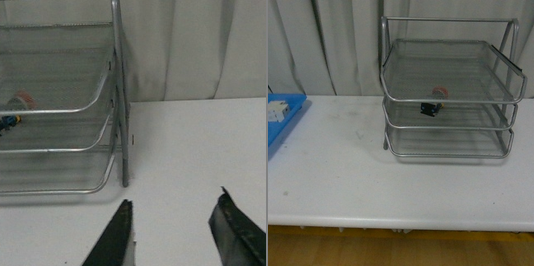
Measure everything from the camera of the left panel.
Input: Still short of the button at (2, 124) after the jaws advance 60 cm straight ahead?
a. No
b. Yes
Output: a
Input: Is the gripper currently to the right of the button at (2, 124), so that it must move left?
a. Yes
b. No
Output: a
